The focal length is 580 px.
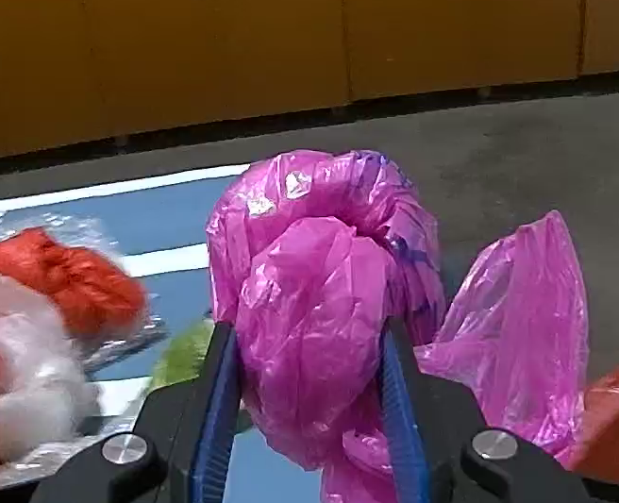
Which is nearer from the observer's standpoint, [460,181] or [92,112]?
[460,181]

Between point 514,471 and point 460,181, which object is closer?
point 514,471

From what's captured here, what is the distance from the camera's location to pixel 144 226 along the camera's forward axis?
18.37 inches

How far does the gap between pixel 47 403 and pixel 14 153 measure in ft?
5.612

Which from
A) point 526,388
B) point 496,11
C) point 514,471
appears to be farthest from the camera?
point 496,11

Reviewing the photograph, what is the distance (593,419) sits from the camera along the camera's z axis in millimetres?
262

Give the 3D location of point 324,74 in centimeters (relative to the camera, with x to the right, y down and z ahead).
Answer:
(4.4, -52.5, 167.6)

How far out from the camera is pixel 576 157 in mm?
1477

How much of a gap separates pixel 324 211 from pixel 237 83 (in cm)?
162.6

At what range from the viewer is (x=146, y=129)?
171.7 cm

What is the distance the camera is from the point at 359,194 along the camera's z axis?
12.9 centimetres

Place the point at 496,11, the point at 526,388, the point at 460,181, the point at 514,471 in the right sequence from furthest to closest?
the point at 496,11, the point at 460,181, the point at 526,388, the point at 514,471

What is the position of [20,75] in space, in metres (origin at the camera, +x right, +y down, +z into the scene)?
(-0.887, -0.517, 1.565)

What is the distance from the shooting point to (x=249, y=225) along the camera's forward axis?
0.424 ft

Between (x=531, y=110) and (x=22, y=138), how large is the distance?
5.375 ft

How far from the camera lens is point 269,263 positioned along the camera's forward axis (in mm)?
114

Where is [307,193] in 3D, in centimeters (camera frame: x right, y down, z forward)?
(-0.1, -1.3, 13.0)

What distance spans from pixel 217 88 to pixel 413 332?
65.07 inches

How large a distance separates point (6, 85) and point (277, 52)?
0.855 metres

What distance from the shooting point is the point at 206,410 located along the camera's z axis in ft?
0.283

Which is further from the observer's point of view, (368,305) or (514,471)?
(368,305)

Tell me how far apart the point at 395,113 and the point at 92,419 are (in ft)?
5.430

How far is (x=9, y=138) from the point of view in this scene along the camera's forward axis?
1675 millimetres
